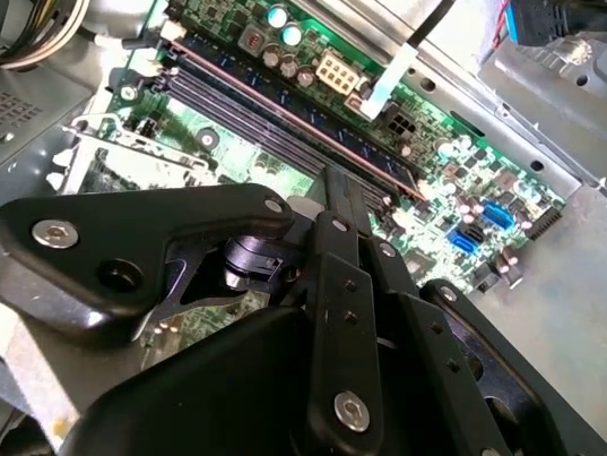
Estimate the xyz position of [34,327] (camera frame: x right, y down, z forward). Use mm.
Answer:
(-39, 14, 66)

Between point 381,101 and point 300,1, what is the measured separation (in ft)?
0.198

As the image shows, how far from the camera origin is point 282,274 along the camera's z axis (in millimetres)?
114

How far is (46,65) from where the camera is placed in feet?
0.726

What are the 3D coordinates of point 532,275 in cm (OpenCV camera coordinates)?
(13.7, 2.8, 26.3)

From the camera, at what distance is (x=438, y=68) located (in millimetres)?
228

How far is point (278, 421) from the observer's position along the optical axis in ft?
0.214

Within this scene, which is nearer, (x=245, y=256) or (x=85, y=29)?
(x=245, y=256)

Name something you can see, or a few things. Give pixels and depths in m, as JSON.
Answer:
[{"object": "ram", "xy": [293, 111], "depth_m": 0.198}]

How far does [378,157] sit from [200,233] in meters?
0.148

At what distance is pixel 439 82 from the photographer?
228mm

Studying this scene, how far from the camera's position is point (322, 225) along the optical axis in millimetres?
118

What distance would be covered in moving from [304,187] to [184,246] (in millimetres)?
166

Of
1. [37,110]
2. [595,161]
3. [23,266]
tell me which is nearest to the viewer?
[23,266]

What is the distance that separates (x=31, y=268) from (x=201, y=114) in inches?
6.69

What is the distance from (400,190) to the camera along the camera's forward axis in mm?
237

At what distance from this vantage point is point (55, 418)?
0.062m

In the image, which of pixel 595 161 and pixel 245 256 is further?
pixel 595 161
